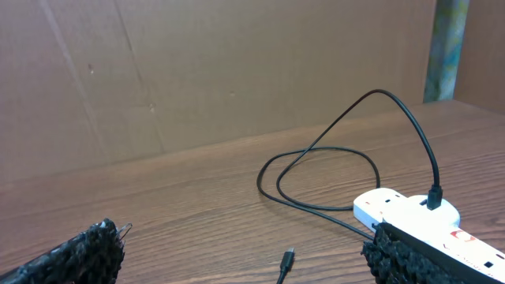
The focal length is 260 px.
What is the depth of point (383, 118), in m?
0.599
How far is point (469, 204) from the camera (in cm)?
32.4
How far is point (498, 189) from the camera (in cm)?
33.9
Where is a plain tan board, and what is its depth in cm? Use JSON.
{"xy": [256, 67], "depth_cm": 58.2}
